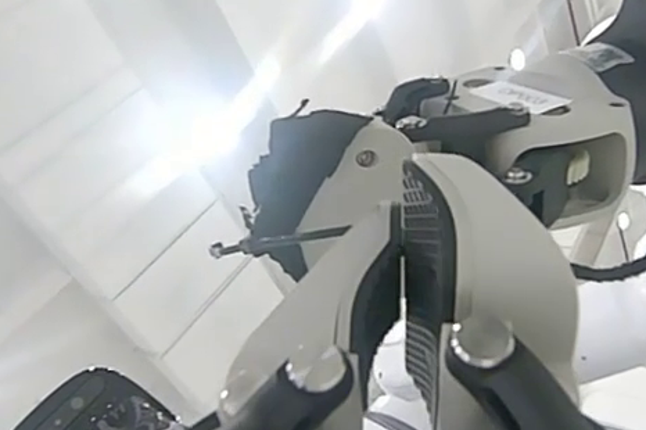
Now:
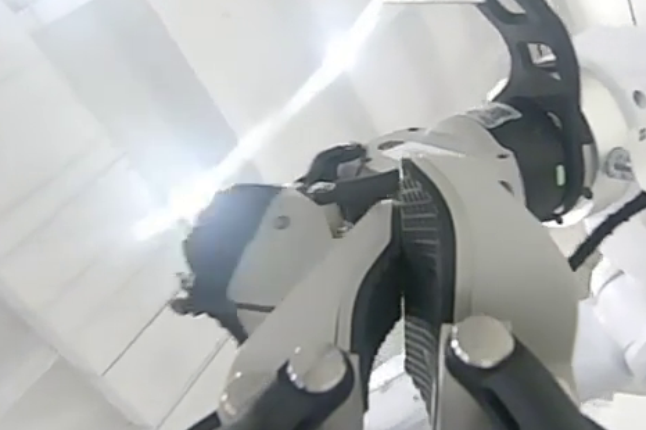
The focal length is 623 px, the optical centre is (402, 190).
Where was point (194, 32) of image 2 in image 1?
out of view
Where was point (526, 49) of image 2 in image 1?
out of view
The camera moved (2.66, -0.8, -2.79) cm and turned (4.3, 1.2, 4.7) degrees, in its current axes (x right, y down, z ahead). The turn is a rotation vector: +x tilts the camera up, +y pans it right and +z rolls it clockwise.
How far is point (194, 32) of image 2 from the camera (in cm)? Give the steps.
Match in image 1: out of view, so can't triangulate
Estimated depth: about 528.0 cm
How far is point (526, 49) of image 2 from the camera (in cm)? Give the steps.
Match in image 1: out of view, so can't triangulate
Estimated depth: about 25.5 cm
